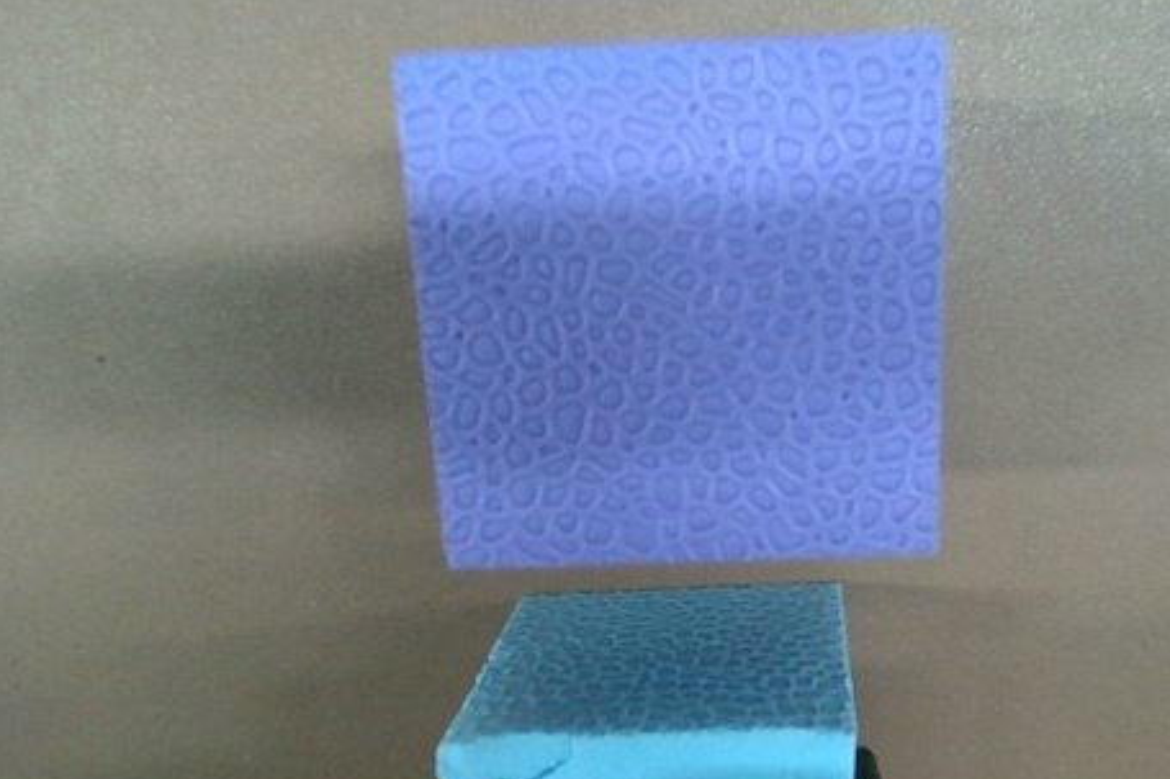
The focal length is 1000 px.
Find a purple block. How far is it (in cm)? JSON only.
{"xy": [680, 242], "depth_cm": 10.9}
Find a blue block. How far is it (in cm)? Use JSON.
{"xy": [651, 744], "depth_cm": 13.5}
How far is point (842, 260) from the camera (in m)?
0.109
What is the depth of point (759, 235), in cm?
10.8
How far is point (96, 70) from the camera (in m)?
0.159
